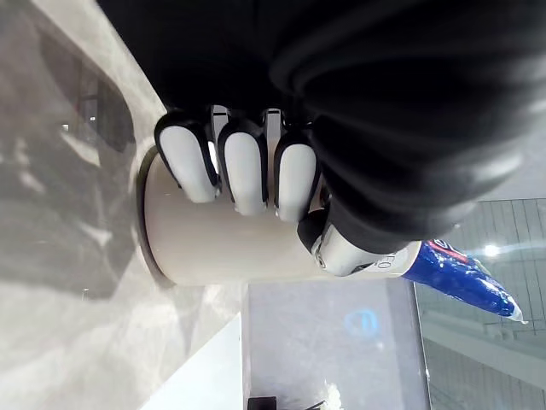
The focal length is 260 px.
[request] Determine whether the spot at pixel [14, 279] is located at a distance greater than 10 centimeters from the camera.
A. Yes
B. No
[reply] B.
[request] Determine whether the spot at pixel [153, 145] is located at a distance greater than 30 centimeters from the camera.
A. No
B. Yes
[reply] A.
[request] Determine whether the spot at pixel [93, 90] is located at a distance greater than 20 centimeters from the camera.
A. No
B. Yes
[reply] A.
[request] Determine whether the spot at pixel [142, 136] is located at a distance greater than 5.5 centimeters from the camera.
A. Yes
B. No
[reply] A.
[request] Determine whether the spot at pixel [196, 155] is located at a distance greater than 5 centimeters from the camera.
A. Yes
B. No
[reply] A.
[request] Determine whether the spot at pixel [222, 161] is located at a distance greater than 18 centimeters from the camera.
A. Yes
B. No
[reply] B.
